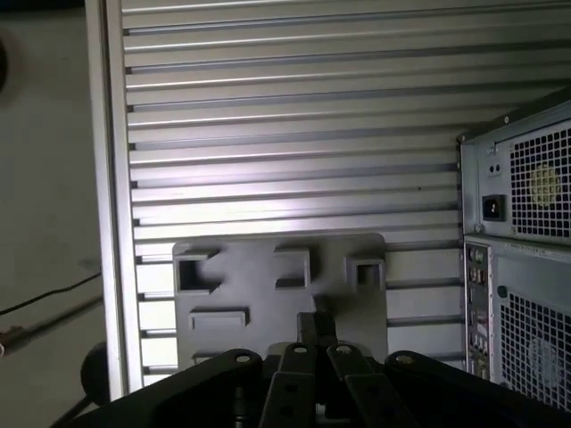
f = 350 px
**Question:** Of point <399, 79> and point <19, 140>, which sits deeper in the scene?
**Answer:** Point <19, 140>.

**Question:** depth from camera for the power socket at <493, 208>
A rough figure will do. Don't use digits.
**Answer:** Thirty-two centimetres.

**Question:** How far is the tray at <267, 307> to the power socket at <493, 208>? A rough figure will do. Don't use digits.
**Answer:** Twenty-four centimetres.

**Question:** Is the gap between the camera and the tray at <267, 307> smaller than 20 centimetres? Return a boolean.
**Answer:** False

**Question:** ok so point <95, 279> and point <125, 267>, which one is further away from the camera in this shot
**Answer:** Point <95, 279>.

